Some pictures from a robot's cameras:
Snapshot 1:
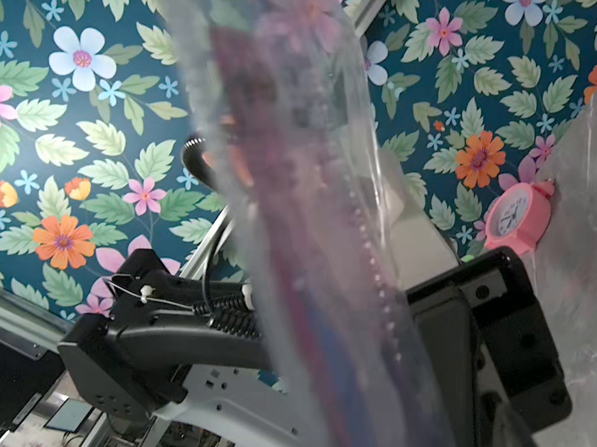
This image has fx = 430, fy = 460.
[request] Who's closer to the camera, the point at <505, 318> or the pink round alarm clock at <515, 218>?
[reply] Going with the point at <505, 318>.
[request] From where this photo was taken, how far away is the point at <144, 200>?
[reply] Approximately 82.2 cm.
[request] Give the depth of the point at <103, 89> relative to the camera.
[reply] About 76.6 cm from the camera.
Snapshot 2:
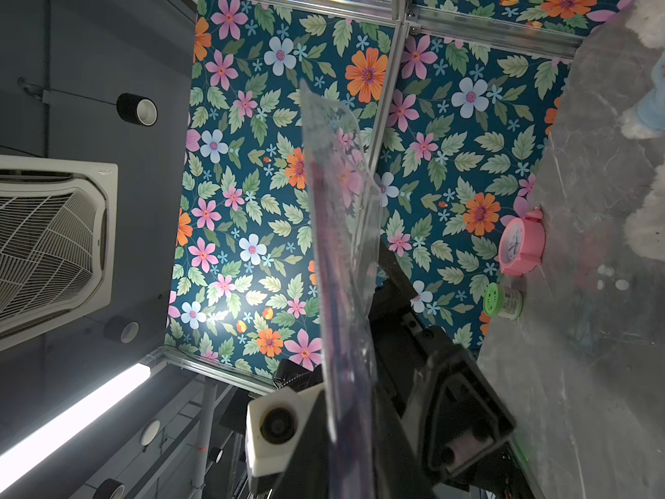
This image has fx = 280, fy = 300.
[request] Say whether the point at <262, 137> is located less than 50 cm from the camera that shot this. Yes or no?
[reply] no
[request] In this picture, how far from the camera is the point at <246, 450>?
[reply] About 19.1 cm.
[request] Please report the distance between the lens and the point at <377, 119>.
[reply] Close to 68.8 cm.
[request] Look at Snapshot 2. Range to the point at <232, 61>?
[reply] 77.6 cm, roughly.
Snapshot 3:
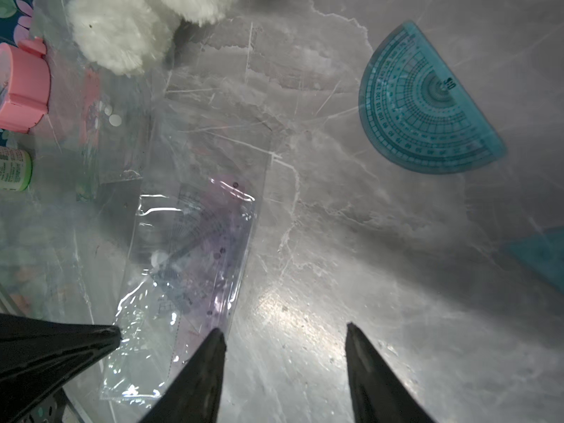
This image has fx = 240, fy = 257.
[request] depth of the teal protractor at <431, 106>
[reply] Roughly 14.8 cm.
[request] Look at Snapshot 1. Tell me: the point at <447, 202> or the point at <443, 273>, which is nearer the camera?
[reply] The point at <443, 273> is nearer the lens.
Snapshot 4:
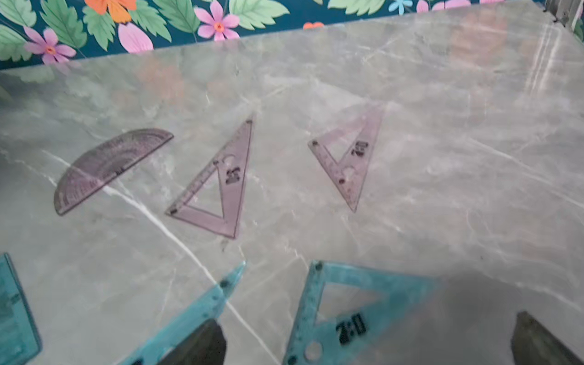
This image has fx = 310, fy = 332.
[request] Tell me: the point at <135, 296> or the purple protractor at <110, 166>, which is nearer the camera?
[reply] The point at <135, 296>.
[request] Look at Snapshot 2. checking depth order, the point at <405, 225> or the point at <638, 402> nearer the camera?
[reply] The point at <638, 402> is in front.
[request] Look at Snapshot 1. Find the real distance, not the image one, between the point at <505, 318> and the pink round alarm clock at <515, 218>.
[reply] About 49.7 cm apart.
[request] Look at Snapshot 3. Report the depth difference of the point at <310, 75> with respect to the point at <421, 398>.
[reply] 3.6 cm more distance.
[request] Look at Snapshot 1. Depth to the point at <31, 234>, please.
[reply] 86.2 cm or so.
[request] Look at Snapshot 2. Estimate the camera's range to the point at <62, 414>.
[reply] The point at <62, 414> sits about 68.9 cm away.
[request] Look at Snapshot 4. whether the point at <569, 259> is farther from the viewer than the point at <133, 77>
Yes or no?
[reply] no
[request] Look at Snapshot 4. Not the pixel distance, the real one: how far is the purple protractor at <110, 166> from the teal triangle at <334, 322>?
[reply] Approximately 25.2 cm.
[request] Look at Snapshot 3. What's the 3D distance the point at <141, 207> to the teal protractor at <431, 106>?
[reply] Around 27.8 cm, point to point.
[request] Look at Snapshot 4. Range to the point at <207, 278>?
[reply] Somewhere near 22.4 cm.
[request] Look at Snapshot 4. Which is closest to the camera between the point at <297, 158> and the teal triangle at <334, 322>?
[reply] Should be the teal triangle at <334, 322>.
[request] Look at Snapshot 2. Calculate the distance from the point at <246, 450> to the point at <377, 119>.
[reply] Looks like 67.7 cm.
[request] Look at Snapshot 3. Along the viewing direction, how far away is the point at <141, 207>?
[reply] 26.0 cm or so.
